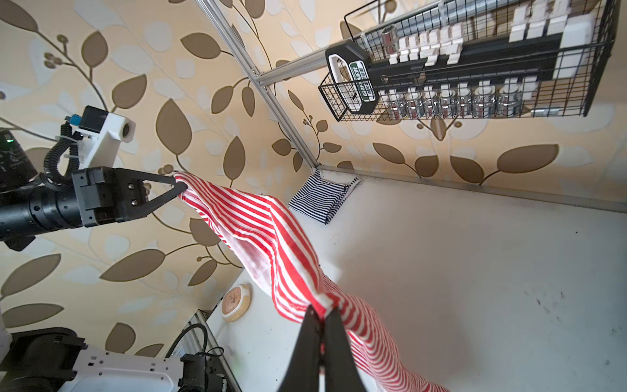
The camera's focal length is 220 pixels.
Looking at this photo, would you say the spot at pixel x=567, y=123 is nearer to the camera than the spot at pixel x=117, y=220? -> no
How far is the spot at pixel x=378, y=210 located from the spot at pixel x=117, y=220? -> 61.2 centimeters
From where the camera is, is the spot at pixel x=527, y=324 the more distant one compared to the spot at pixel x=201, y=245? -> no
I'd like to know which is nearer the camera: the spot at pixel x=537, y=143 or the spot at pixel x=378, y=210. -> the spot at pixel x=537, y=143
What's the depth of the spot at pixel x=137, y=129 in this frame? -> 63.2 centimeters
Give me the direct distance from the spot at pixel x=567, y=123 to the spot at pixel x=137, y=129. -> 100.6 centimeters
